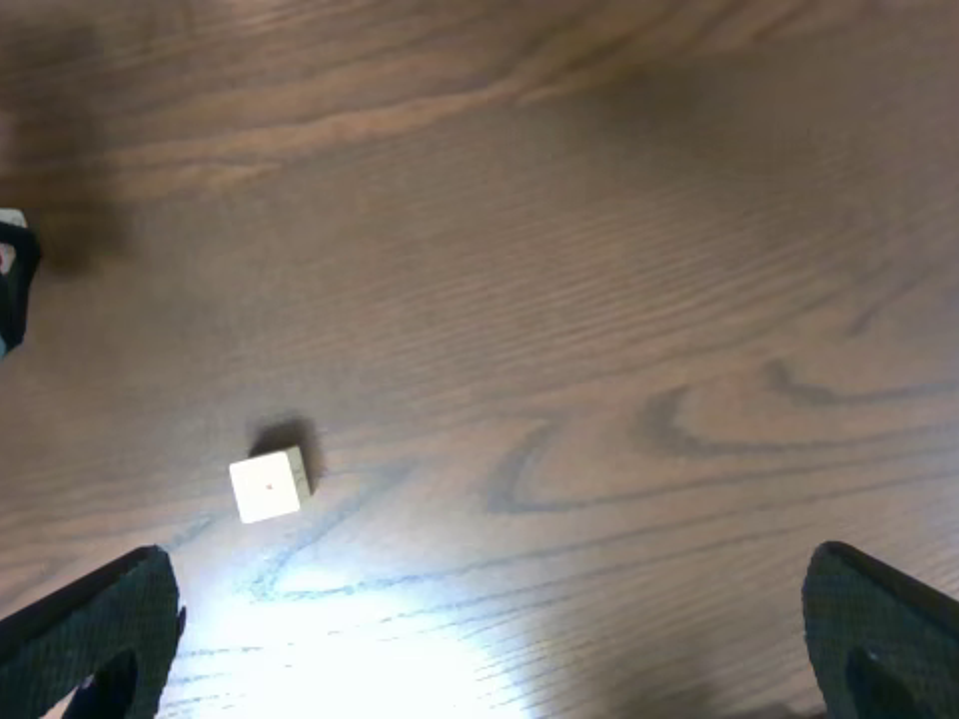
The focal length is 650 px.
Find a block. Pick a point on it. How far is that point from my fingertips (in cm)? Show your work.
Where the fingertips would meet: pixel (480, 594), depth ≈ 9.5 cm
Block: pixel (268, 478), depth ≈ 32.7 cm
Forward = object depth - fingertip depth = 32.7 - 9.5 = 23.2 cm
Right of the fingertips ≈ -10.7 cm
Down from the fingertips ≈ 2.7 cm
Distance = √(forward² + right² + down²) = √(23.2² + (-10.7)² + 2.7²) = 25.7 cm
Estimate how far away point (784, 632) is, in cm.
36.3
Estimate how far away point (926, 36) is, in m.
0.376
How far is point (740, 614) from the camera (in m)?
0.363
